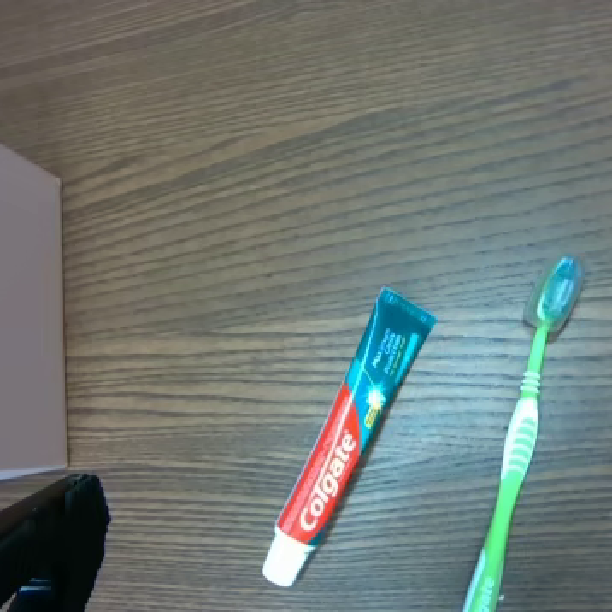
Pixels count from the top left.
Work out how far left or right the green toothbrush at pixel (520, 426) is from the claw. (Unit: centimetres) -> 7.0 to the right
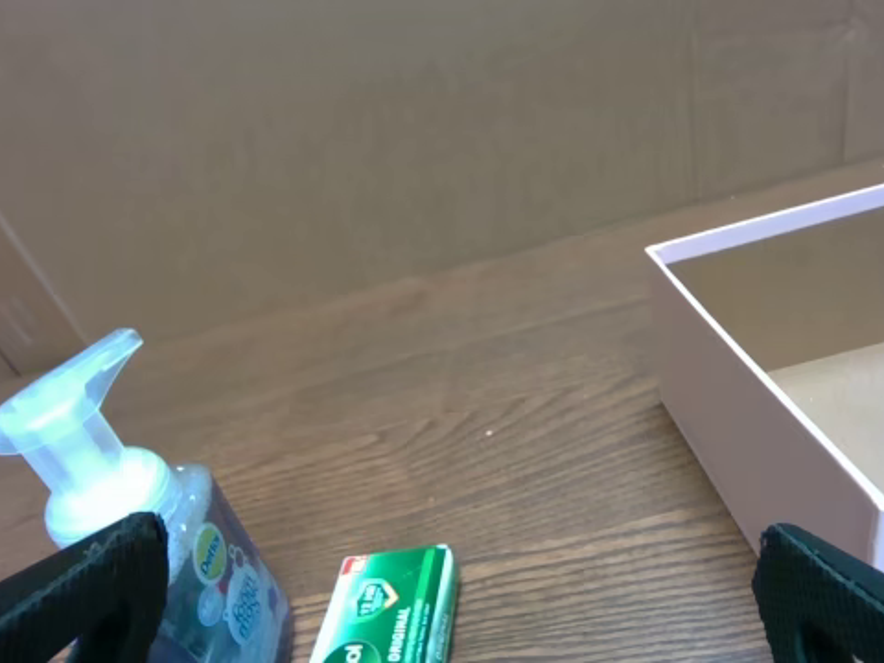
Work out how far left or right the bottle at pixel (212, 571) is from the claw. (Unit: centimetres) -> 9.9 to the left
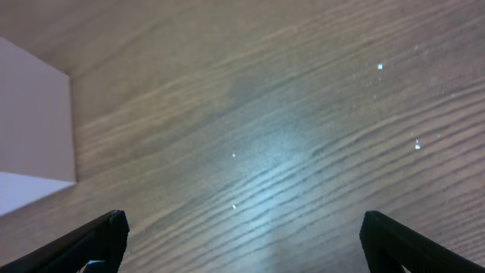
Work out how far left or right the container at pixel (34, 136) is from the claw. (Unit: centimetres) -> 24.9 to the left
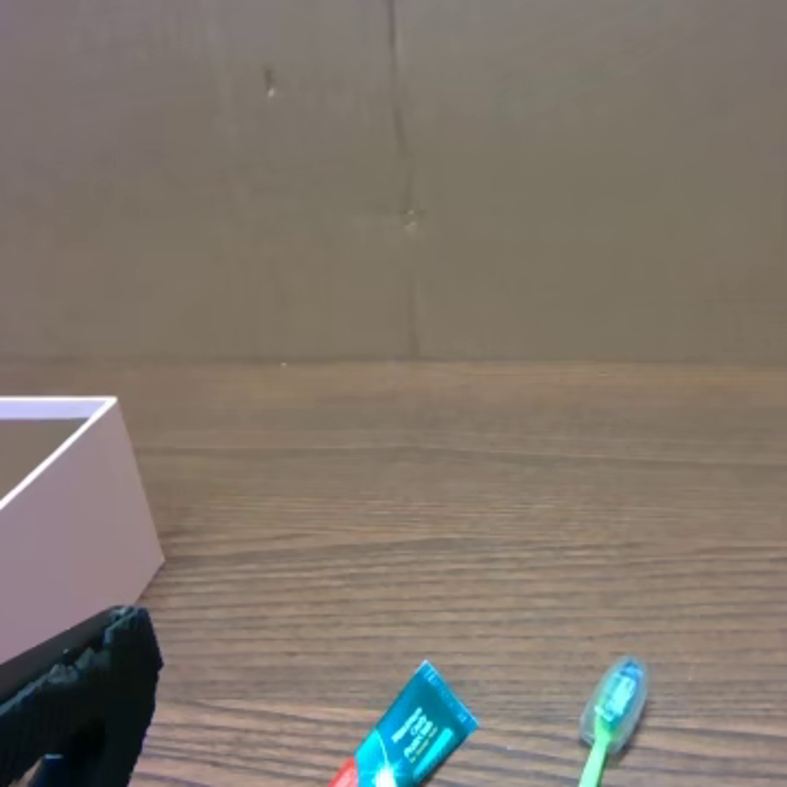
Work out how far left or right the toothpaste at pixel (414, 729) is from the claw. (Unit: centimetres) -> 2.8 to the left
